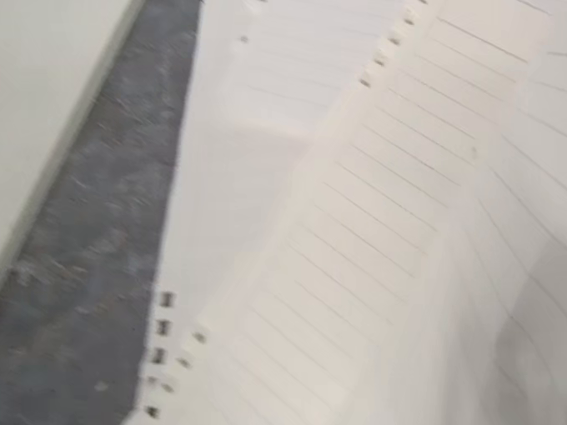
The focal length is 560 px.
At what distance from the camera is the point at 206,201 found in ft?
0.801

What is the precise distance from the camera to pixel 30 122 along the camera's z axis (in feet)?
1.010

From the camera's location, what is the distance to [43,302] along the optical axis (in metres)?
0.271

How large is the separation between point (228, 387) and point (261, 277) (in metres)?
0.037

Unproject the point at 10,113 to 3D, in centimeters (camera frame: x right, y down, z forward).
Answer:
(-12.0, -4.4, 31.6)

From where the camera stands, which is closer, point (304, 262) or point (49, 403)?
point (304, 262)

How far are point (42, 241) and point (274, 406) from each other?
134 mm

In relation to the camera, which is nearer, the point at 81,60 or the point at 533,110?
the point at 533,110

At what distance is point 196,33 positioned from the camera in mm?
277

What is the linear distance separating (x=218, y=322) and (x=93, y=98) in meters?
0.127

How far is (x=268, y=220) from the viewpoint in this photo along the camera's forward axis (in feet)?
0.738

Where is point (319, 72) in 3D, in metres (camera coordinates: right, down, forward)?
(0.016, -0.053, 0.233)

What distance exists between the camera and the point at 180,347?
0.752 ft

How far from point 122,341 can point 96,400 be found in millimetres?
21

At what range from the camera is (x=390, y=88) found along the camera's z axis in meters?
0.213

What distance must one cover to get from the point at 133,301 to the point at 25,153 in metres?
0.096

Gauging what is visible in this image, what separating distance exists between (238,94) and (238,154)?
0.026m

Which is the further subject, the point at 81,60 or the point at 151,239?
the point at 81,60

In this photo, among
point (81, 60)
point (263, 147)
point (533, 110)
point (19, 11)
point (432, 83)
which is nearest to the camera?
point (533, 110)

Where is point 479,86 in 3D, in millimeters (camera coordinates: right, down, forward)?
(71, -44, 194)

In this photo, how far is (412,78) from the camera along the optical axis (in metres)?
0.210

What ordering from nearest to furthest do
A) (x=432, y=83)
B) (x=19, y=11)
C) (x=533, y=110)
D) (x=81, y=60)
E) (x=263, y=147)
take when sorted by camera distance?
(x=533, y=110), (x=432, y=83), (x=263, y=147), (x=81, y=60), (x=19, y=11)

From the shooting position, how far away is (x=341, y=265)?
203mm
